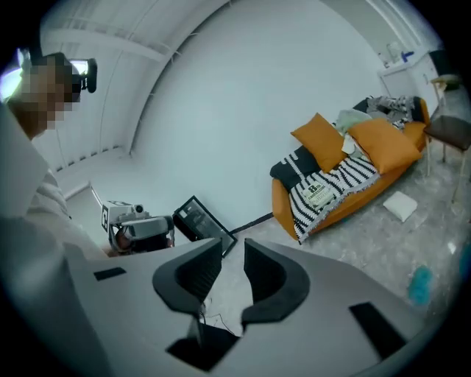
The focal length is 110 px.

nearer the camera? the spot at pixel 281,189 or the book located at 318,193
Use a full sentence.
Weighing the spot at pixel 281,189 against the book located at 318,193 for camera distance, the nearer is the book located at 318,193.
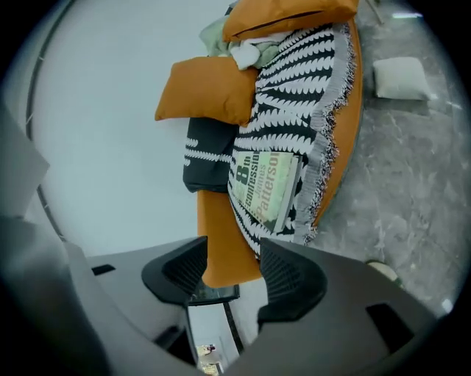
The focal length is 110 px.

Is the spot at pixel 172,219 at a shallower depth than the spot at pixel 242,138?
no
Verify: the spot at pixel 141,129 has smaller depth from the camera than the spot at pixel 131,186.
yes
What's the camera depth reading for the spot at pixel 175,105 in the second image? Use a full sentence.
The camera is separated from the spot at pixel 175,105 in the second image by 0.415 meters.
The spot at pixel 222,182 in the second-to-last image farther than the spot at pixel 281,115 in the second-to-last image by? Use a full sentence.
The spot at pixel 222,182 in the second-to-last image sits deeper in the scene than the spot at pixel 281,115 in the second-to-last image, by 0.519 meters.
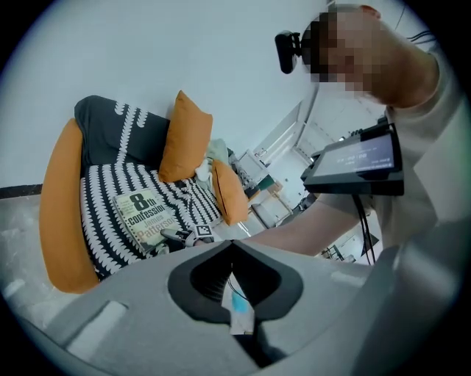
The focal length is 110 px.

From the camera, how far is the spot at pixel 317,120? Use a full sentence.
The spot at pixel 317,120 is at a depth of 2.519 meters.
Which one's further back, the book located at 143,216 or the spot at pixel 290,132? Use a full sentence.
From the camera's viewpoint, the farther of the book located at 143,216 and the spot at pixel 290,132 is the spot at pixel 290,132.
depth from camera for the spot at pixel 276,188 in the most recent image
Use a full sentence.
From the lens, the spot at pixel 276,188 in the most recent image is about 4.131 meters away.
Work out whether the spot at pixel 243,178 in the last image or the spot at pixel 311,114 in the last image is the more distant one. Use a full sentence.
Of the pair the spot at pixel 243,178 in the last image and the spot at pixel 311,114 in the last image, the one farther out is the spot at pixel 311,114 in the last image.
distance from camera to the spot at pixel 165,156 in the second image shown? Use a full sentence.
The distance from the camera to the spot at pixel 165,156 in the second image shown is 0.657 meters.
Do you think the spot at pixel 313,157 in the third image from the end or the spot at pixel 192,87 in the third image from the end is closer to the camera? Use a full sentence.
In the depth comparison of the spot at pixel 313,157 in the third image from the end and the spot at pixel 192,87 in the third image from the end, the closer one is the spot at pixel 313,157 in the third image from the end.
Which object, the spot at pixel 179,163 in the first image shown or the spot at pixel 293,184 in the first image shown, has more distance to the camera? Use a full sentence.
When the spot at pixel 179,163 in the first image shown and the spot at pixel 293,184 in the first image shown are compared by camera distance, the farther is the spot at pixel 179,163 in the first image shown.
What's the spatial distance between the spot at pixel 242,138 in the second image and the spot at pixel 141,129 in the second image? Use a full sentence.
The real-world distance between the spot at pixel 242,138 in the second image and the spot at pixel 141,129 in the second image is approximately 0.659 meters.
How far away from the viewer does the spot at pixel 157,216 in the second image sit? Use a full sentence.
The spot at pixel 157,216 in the second image has a depth from the camera of 0.791 meters.
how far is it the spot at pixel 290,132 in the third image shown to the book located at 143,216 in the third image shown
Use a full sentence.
The distance separating the spot at pixel 290,132 in the third image shown and the book located at 143,216 in the third image shown is roughly 4.025 meters.
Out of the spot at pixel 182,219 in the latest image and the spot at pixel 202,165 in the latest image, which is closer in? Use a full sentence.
Measured from the camera, the closer of the spot at pixel 182,219 in the latest image and the spot at pixel 202,165 in the latest image is the spot at pixel 182,219 in the latest image.
